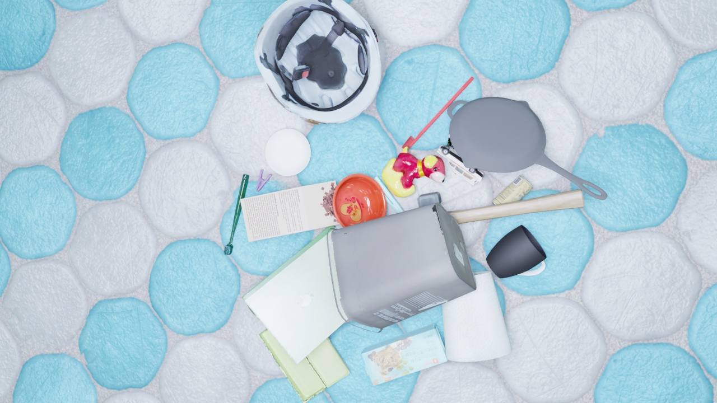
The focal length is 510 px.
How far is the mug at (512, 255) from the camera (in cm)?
106.2
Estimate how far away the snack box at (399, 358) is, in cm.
110.4
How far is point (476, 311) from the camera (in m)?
0.984
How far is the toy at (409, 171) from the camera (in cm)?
109.6
